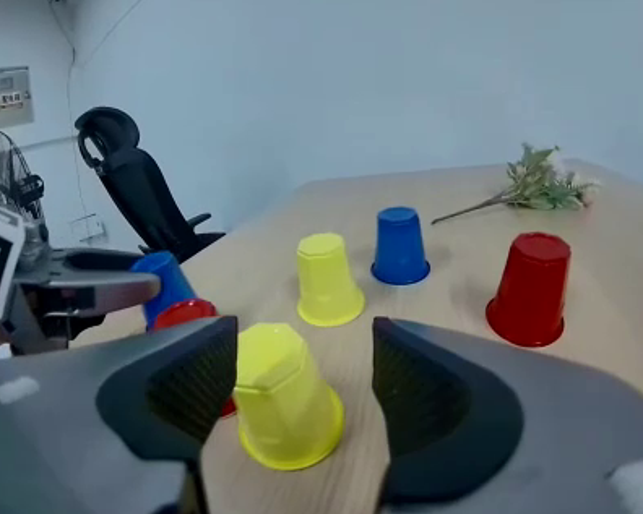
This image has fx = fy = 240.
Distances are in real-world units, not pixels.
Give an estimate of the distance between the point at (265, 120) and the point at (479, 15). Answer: 38 inches
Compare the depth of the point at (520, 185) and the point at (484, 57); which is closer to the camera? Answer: The point at (520, 185)
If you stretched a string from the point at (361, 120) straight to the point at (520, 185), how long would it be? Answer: 26 inches
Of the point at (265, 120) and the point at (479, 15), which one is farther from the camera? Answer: The point at (265, 120)
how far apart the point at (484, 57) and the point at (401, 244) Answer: 35 inches
